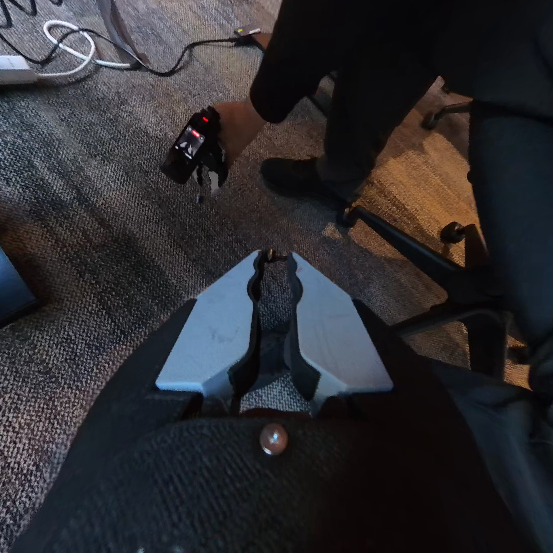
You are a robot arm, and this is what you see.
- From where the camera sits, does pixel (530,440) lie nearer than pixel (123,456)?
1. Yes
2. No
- 2. No
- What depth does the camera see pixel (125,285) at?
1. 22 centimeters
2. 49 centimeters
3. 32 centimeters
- 2. 49 centimeters
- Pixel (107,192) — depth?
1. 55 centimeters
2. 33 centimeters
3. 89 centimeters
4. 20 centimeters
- 1. 55 centimeters
